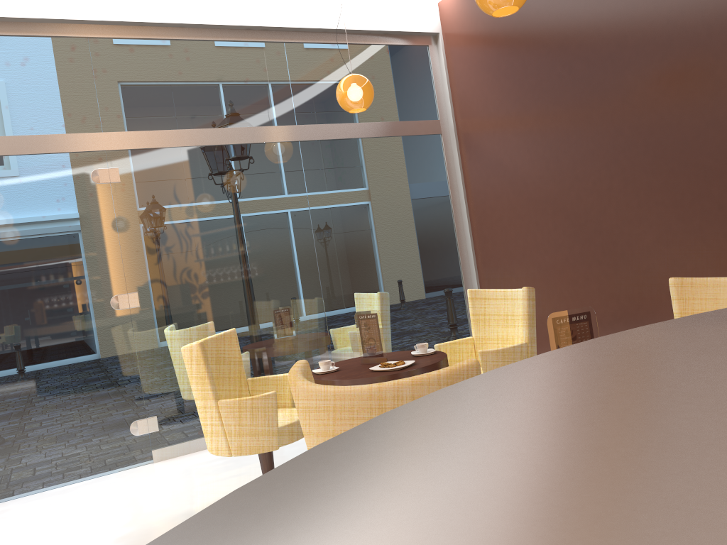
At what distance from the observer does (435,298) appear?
245 inches

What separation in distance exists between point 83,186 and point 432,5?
3.78m

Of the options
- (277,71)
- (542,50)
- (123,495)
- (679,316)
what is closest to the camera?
(679,316)

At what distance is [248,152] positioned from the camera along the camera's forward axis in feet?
18.0

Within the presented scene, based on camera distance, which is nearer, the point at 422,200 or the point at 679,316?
the point at 679,316

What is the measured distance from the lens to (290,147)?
18.5ft

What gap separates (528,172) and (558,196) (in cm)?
41

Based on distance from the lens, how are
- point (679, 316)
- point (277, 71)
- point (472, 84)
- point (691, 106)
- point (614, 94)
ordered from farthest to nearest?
point (472, 84) > point (277, 71) > point (614, 94) > point (691, 106) > point (679, 316)

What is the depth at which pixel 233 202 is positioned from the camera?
5.39 metres

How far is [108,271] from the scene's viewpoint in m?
4.92

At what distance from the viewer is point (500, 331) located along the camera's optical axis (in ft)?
14.6

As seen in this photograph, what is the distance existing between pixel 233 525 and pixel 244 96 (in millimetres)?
5341

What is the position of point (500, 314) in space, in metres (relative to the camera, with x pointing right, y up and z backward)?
(0.97, -0.30, -4.45)

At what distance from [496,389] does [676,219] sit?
387 cm

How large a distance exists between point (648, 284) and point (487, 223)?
1896 millimetres

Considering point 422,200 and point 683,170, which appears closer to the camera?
point 683,170

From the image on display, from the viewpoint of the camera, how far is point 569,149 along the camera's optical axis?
503cm

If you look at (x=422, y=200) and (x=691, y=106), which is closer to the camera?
(x=691, y=106)

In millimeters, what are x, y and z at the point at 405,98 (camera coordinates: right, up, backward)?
(416, 1711, -6204)

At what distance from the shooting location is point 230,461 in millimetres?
4701

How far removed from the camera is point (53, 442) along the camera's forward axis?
4690mm

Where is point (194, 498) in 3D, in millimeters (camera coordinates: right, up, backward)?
(-1067, -1431, -3985)

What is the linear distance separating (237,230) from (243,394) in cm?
175
